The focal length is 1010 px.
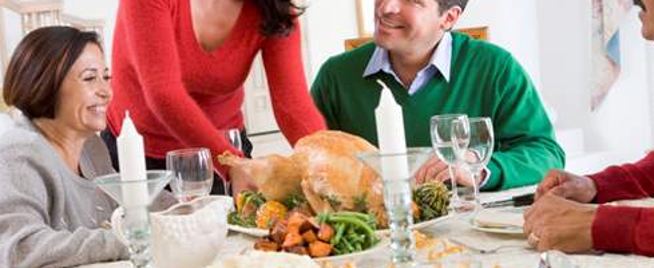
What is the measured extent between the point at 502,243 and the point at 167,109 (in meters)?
1.05

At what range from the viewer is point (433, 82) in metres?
2.84

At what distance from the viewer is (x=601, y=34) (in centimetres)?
549

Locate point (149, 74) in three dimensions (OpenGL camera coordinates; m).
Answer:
(-0.44, 0.15, -2.49)

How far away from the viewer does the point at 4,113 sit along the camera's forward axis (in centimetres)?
534

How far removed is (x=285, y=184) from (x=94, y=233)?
1.21 feet

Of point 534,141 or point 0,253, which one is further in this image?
point 534,141

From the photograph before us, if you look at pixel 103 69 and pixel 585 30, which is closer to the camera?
pixel 103 69

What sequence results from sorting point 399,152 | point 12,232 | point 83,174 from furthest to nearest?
1. point 83,174
2. point 12,232
3. point 399,152

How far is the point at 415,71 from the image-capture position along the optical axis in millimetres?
2872

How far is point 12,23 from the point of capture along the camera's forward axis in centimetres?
919

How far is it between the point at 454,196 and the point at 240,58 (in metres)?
0.93

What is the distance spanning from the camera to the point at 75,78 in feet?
7.56

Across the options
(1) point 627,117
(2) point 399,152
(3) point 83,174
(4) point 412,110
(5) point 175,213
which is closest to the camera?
(2) point 399,152

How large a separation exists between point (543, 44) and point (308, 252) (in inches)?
183

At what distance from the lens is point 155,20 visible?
2532mm

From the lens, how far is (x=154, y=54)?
251cm

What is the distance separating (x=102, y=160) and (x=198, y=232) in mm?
959

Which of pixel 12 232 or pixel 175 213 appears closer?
pixel 175 213

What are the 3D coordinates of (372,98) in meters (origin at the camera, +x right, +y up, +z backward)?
(0.13, 0.10, -2.90)

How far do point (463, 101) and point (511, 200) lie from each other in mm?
731

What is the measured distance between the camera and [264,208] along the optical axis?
190 centimetres

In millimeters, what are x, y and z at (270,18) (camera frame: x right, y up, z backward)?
(-149, 306, -2668)
